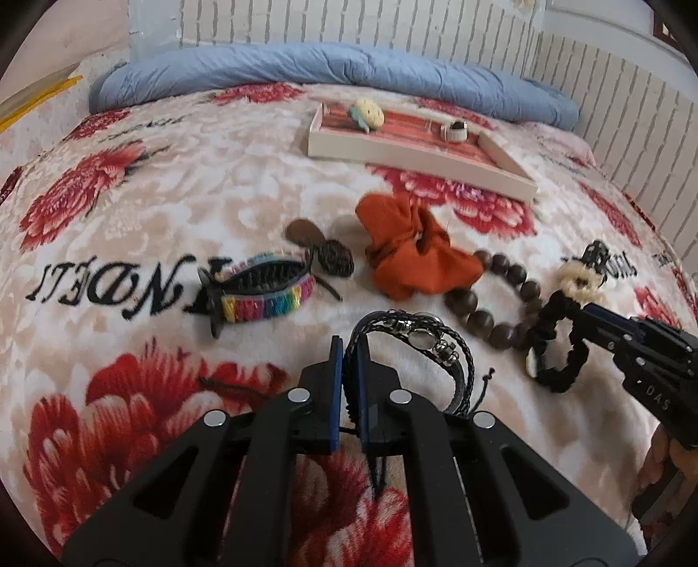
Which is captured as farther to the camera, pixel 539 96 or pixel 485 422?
pixel 539 96

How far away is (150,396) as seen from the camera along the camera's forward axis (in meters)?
0.106

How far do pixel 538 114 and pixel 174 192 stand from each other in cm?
121.6

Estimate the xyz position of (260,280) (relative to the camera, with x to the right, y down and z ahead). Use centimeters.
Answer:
(-5.2, 0.1, 15.4)

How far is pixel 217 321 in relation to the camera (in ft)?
0.454

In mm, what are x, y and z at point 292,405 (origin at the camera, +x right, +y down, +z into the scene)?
(-16, 37, 70)

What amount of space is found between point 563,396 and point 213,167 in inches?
15.57

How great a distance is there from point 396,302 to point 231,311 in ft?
0.341

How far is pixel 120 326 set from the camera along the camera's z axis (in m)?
0.129

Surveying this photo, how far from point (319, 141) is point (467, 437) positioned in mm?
310

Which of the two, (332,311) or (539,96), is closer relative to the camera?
(332,311)

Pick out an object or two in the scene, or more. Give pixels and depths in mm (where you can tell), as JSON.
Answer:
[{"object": "black braided bracelet", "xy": [419, 344]}, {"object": "ring", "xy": [456, 129]}, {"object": "orange scrunchie", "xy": [410, 257], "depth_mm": 154}, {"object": "cookie-shaped clip", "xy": [369, 114], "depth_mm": 368}, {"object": "white tray", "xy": [419, 152], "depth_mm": 290}]

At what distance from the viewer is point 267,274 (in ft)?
0.516

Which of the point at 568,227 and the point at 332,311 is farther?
the point at 568,227

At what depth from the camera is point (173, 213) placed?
205mm

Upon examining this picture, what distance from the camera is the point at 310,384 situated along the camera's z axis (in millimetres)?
85

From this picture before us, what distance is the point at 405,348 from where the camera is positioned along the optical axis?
6.06 inches

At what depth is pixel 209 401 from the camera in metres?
0.114
